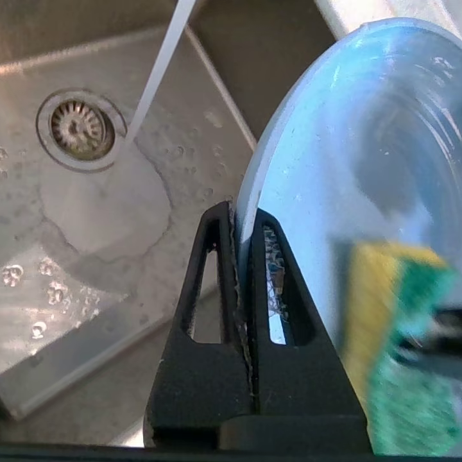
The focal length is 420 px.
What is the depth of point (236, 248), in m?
0.113
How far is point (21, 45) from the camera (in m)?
0.475
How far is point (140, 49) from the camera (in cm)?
58.8
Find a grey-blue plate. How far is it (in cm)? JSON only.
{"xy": [387, 161], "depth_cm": 18.4}
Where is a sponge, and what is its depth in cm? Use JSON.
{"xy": [402, 278], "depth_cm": 18.1}
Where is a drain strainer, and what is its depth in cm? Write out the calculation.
Position in the image: (79, 122)
Edges: (39, 110), (113, 146)
Span in pixels = sqrt((113 - 39)^2 + (146 - 110)^2) = 82 px
Real span ≈ 9.8 cm
Distance = focal length * real span / span in pixels = 420 * 9.8 / 82 = 50.2 cm
